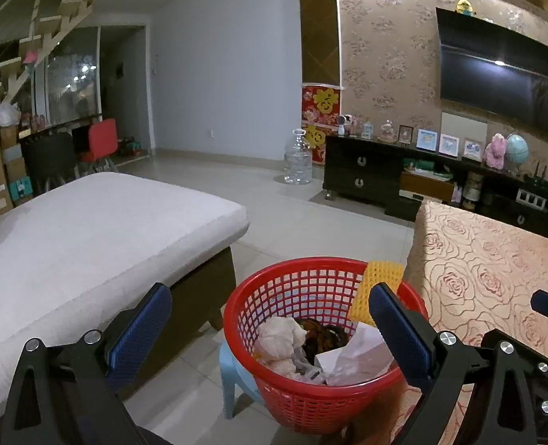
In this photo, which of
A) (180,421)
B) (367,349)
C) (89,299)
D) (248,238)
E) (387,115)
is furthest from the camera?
(387,115)

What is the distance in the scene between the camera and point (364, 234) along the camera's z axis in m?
1.27

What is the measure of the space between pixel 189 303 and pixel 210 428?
0.34m

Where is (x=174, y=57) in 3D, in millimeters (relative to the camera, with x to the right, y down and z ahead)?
(-1247, -2070, 2440)

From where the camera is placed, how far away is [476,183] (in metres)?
1.18

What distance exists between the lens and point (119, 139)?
3.44m

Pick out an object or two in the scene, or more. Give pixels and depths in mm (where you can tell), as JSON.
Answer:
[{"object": "water jug", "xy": [298, 158]}, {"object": "dark TV cabinet", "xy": [389, 180], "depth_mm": 1394}, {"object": "light blue stool", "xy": [234, 372], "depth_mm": 362}, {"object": "yellow waffle-textured sponge", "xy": [384, 271], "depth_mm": 268}, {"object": "red mesh basket", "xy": [292, 400]}, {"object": "white cushioned bench", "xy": [67, 256], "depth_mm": 347}]

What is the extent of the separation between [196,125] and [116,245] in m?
2.66

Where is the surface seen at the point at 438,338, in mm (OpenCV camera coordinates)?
(56, 40, 65)

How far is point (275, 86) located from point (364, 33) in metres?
0.93

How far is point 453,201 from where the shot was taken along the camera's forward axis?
135.7cm

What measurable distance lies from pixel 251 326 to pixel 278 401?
106 mm

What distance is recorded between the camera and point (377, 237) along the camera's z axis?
1247 millimetres

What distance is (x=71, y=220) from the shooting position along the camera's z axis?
1.530 feet

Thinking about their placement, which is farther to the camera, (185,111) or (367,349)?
(185,111)

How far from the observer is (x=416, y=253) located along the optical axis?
52.3cm

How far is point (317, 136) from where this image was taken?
194.4cm

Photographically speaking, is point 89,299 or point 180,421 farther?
point 180,421
